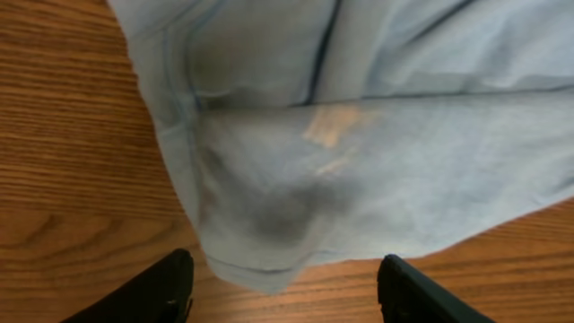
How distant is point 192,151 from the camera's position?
0.132 meters

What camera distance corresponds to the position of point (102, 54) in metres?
0.124

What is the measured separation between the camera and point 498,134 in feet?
0.459

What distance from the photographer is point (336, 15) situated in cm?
12.4

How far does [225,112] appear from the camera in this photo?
0.124m

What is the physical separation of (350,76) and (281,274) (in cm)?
9.9

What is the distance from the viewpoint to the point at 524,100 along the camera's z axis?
0.466 feet

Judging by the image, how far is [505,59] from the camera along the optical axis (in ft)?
0.448

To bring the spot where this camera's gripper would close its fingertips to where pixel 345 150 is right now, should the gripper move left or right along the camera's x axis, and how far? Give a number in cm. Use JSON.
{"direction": "right", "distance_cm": 2.6}

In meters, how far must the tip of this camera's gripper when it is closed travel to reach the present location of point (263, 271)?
0.049

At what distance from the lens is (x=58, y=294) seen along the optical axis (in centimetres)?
16.9

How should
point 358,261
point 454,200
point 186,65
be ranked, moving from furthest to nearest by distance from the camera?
point 358,261, point 454,200, point 186,65

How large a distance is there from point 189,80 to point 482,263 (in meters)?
0.203

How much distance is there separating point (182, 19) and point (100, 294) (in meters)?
0.163

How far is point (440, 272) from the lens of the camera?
184 mm

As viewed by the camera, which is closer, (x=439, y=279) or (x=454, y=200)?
(x=454, y=200)

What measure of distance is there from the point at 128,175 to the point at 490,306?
0.802 feet

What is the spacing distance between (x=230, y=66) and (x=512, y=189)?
0.499ft

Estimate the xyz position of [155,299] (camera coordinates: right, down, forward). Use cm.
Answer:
(-3.2, 3.3, 7.0)

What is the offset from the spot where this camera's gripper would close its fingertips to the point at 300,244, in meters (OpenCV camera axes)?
(0.006, 0.004, 0.038)

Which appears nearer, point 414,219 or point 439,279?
point 414,219

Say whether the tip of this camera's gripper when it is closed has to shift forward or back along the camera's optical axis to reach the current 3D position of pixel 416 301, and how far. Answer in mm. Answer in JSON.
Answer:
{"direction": "back", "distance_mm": 26}

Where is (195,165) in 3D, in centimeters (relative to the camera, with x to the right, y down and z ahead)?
(-4.2, 0.1, 13.3)

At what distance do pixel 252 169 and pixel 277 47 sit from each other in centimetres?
5.4

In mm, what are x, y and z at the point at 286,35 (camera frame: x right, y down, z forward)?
(-1, -55, 126)

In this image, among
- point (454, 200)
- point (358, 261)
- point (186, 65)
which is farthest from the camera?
point (358, 261)

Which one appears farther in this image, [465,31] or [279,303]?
[279,303]
